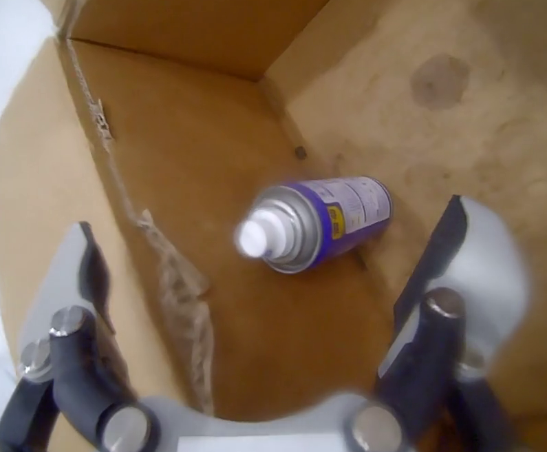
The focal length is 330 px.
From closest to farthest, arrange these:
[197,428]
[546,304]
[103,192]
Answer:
[197,428]
[103,192]
[546,304]

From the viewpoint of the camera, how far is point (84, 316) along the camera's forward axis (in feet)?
0.277

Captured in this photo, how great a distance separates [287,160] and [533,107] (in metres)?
0.146

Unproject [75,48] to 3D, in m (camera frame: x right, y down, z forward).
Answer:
(-0.106, -0.094, 0.165)

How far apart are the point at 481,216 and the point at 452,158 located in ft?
0.413

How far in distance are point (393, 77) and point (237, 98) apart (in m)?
0.109

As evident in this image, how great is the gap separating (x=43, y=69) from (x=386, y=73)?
201 millimetres

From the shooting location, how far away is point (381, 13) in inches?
7.95

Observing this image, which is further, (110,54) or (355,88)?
(355,88)

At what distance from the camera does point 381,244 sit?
22.7cm

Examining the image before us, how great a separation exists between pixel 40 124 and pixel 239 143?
11.3cm

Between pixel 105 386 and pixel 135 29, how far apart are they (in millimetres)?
184

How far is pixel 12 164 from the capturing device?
18.6 centimetres

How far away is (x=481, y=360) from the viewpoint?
0.238ft

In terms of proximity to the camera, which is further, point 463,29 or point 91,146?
point 463,29

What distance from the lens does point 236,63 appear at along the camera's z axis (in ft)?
0.785

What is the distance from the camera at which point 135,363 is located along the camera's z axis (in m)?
0.135

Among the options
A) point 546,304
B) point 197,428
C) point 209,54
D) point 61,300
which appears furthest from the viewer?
point 209,54

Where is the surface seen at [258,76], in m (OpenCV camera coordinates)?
(-0.013, -0.121, 0.265)

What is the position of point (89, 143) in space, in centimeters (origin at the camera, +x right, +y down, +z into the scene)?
(-8.8, -3.9, 15.1)

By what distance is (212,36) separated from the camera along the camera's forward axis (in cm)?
20.6

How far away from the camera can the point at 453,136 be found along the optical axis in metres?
0.189
